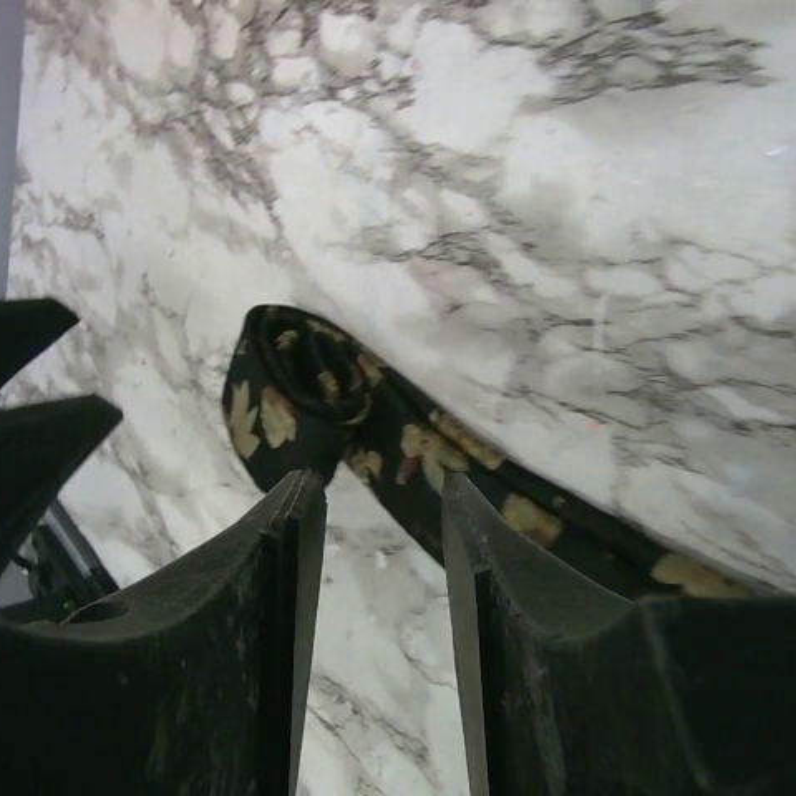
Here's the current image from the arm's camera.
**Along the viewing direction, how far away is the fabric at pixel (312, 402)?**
It's 23.7 centimeters away.

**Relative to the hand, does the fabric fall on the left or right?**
My answer: left.

